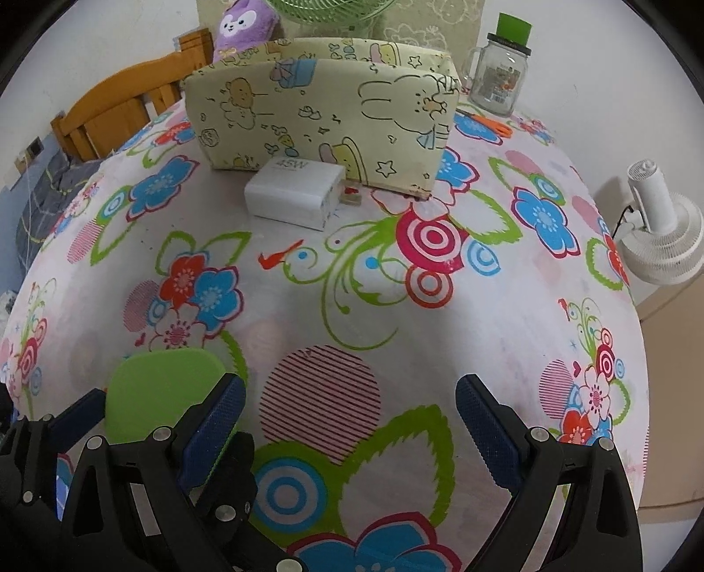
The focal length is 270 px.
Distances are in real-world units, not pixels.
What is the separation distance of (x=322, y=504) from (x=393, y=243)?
0.497 feet

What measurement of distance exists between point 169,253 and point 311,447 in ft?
0.520

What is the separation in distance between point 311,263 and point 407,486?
0.131 m

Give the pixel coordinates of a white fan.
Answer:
(659, 233)

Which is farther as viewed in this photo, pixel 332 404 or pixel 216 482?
pixel 332 404

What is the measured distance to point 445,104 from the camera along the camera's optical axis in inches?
4.57

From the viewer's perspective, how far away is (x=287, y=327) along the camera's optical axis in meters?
0.139

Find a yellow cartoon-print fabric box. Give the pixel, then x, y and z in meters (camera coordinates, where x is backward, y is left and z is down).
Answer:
(322, 118), at (-0.141, 0.017, -0.114)

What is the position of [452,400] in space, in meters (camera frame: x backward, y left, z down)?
(-0.122, -0.051, 0.050)

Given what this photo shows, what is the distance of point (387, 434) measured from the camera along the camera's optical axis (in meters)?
0.115

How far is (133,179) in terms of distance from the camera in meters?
0.212

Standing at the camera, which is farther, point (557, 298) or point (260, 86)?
point (557, 298)

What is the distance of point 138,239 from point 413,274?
0.702 ft

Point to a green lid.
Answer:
[514,29]

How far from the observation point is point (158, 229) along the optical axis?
0.567ft

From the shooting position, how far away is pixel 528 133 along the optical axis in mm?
289

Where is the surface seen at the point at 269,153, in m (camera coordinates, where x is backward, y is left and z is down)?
(-0.177, 0.061, -0.112)

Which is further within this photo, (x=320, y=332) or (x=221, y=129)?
(x=221, y=129)

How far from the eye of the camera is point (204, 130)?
0.162 m

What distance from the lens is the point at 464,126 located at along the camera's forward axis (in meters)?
0.265
